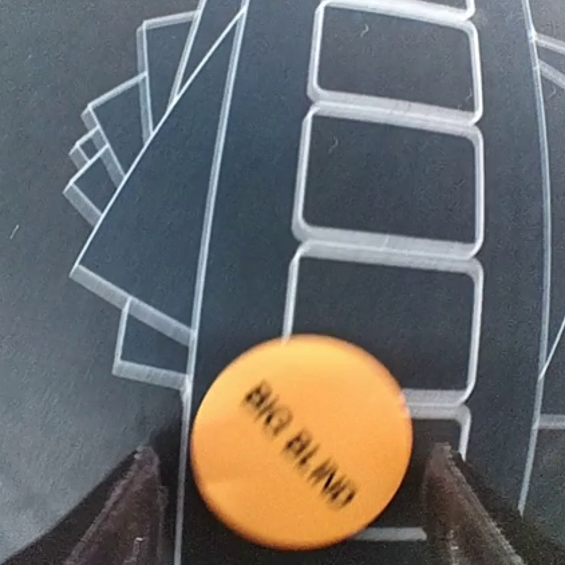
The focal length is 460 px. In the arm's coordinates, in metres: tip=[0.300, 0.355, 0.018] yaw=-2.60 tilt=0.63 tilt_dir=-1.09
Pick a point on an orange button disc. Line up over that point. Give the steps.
Orange button disc: at (301, 430)
Going straight down, the gripper lands at: (293, 477)
Error right in the image ≈ 0.001 m
Error up in the image ≈ 0.015 m
Image right, in the arm's axes = (cos(yaw), sin(yaw)) = (cos(-2.60), sin(-2.60)) = (-0.857, -0.516)
Image up, in the arm's axes = (-sin(yaw), cos(yaw)) = (0.516, -0.857)
Move = error right * image right + error up * image up = 0.001 * (-0.857, -0.516) + 0.015 * (0.516, -0.857) = (0.007, -0.013) m
Goal = tip + move = (0.300, 0.355) + (0.007, -0.013) = (0.307, 0.342) m
Length of the move = sqrt(0.007^2 + (-0.013)^2) = 0.015 m
Lined up to begin with (within 0.02 m)? 0.015 < 0.02, so yes
